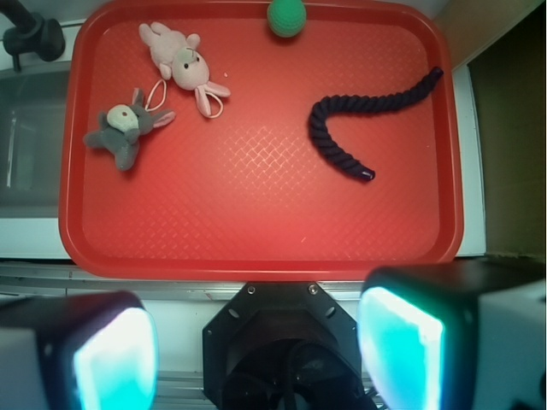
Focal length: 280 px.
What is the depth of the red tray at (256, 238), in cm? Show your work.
True size ~ 39.7 cm
Edges: (64, 140), (456, 140)
Apparent size = 456 - 64 = 392 px
Distance from the camera = focal length * true size / apparent size = 280 * 39.7 / 392 = 28.4 cm
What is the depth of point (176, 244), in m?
0.280
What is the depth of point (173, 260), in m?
0.278
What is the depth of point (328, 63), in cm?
29.2
